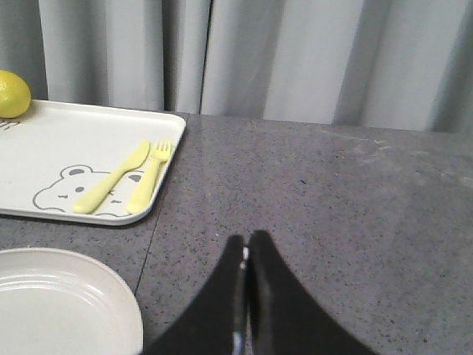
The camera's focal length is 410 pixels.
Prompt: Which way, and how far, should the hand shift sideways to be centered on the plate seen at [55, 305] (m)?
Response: Left: 0.154 m

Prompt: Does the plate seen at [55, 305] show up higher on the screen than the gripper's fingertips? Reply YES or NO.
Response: NO

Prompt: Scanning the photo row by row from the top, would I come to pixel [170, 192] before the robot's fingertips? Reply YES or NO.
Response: YES

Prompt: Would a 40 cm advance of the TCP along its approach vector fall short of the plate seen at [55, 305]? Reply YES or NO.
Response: NO

